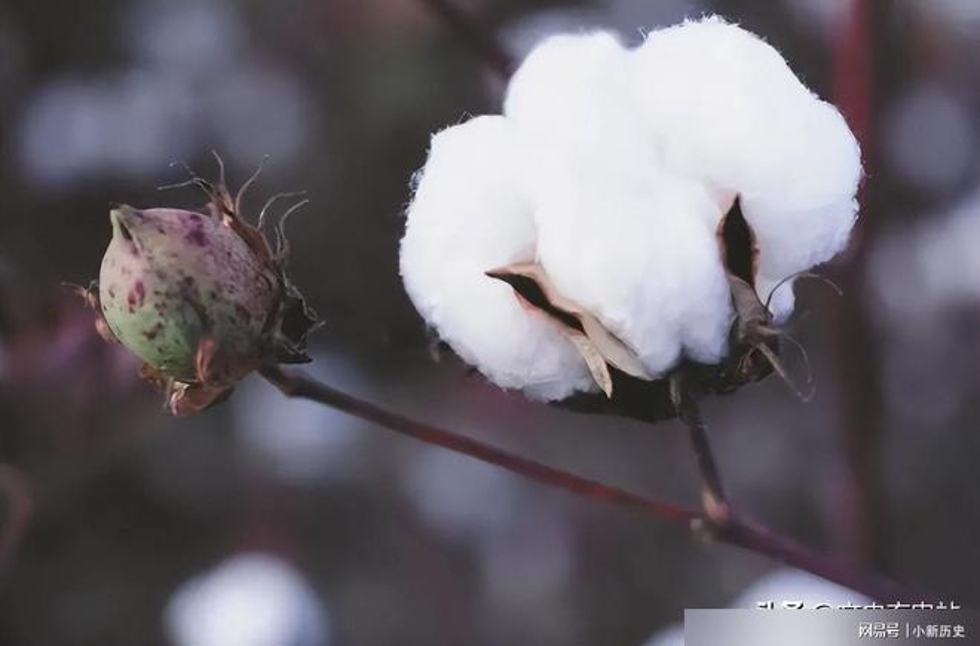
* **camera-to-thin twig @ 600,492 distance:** 13.3 inches
